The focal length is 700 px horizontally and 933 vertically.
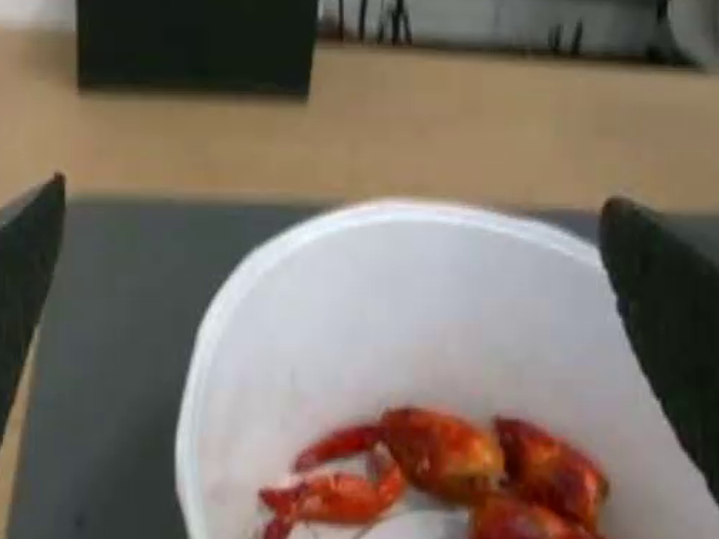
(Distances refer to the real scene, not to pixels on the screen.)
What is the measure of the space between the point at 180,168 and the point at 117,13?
118 millimetres

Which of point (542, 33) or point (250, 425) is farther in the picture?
point (542, 33)

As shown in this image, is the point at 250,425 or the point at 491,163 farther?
the point at 491,163

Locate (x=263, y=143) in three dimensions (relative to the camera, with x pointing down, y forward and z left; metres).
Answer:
(-0.076, 0.551, 0.078)

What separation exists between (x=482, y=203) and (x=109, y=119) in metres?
0.299

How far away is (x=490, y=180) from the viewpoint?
0.578m

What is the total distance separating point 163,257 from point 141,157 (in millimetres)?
104

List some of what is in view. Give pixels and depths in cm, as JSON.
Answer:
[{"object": "white round bowl", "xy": [432, 375], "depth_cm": 33.1}]

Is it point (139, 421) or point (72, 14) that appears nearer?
point (139, 421)

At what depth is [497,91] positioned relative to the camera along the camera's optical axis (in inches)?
28.05

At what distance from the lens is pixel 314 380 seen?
1.005 ft

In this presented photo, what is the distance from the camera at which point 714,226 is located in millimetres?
591

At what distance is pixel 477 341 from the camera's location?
0.330 m

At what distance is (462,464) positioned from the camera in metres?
0.307

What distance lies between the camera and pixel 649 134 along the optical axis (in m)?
0.705

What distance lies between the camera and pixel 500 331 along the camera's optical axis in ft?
1.079

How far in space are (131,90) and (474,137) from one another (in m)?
0.300

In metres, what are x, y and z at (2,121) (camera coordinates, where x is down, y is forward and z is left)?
(-0.085, 0.503, 0.275)
